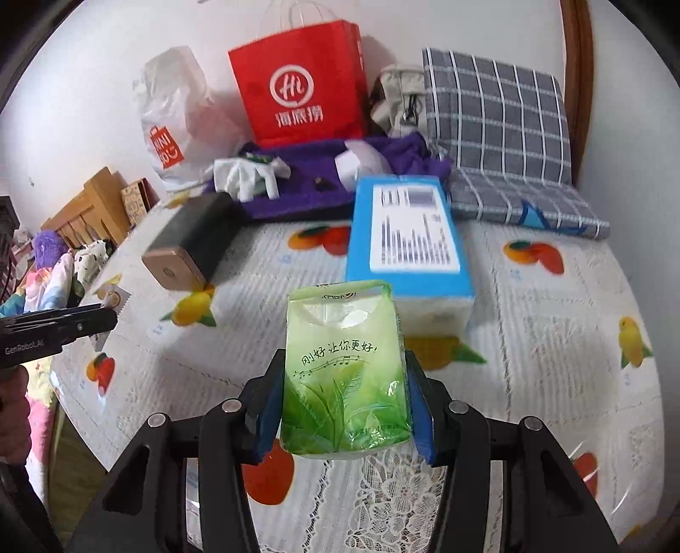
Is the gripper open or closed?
Partly open, gripping a packet
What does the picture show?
A black gripper holds a green and white packet over a table with a fruit-patterned cloth, with bags, boxes and other items further back.
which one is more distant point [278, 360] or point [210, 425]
point [278, 360]
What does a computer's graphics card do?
It processes and produces the images shown on the screen.
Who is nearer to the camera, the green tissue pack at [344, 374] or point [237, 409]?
point [237, 409]
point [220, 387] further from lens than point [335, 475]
yes
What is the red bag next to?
The red bag is next to a white plastic bag.
